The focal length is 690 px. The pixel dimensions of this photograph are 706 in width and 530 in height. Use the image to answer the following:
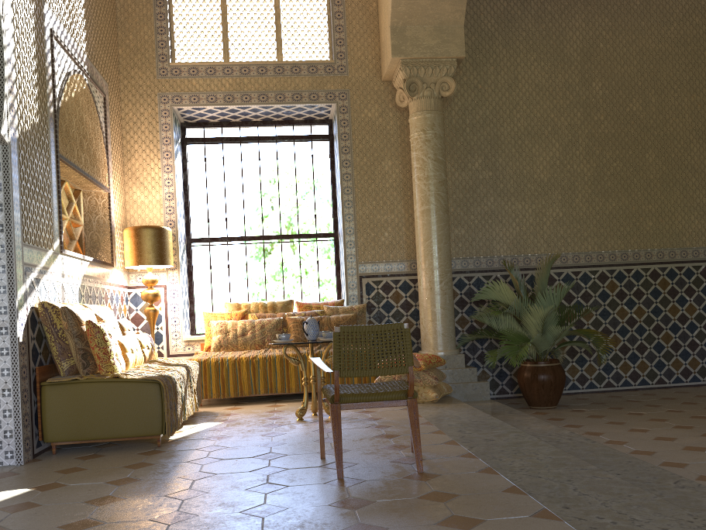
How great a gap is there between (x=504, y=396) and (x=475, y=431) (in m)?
5.24

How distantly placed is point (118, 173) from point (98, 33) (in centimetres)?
214

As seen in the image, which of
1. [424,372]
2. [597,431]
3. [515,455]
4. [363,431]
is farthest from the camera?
[424,372]

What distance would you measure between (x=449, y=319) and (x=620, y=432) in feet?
11.3

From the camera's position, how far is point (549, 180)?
40.9ft

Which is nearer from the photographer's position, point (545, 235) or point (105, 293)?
point (105, 293)

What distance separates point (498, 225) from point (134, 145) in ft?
21.2

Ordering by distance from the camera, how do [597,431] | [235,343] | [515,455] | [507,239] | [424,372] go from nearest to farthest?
[515,455]
[597,431]
[424,372]
[235,343]
[507,239]

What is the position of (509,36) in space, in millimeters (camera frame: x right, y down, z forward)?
(2812, -4087, 12564)

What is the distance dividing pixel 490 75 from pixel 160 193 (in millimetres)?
6165

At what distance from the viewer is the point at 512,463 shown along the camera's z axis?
5.55 metres

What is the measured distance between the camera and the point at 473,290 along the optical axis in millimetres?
12165

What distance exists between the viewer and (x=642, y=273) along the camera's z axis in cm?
1250

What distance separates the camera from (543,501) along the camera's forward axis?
14.5 ft

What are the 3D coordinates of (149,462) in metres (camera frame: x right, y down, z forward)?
(-1.91, 1.85, 6.33)

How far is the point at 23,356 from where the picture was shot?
6.76 meters

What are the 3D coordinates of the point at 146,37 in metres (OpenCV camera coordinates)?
(-3.51, -3.86, 11.93)

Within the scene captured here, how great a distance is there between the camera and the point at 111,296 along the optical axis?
34.0 ft

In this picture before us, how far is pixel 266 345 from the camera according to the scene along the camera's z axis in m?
11.0

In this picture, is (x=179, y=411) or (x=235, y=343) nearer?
(x=179, y=411)

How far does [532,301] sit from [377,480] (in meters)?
6.91

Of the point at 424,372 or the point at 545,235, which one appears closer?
the point at 424,372

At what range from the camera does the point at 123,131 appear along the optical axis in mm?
11774
